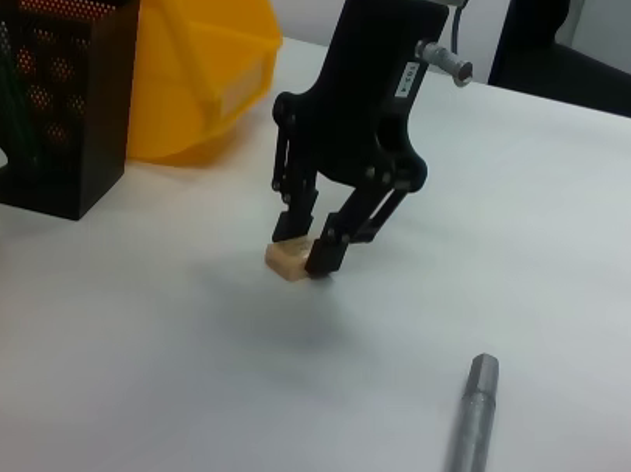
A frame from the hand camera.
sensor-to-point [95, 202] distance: 0.520 metres.
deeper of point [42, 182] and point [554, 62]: Point [554, 62].
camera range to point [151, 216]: 0.518 metres.
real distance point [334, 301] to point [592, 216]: 0.228 metres.
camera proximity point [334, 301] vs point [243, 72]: Point [334, 301].
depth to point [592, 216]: 0.620 metres.
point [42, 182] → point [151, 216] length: 0.061 metres.
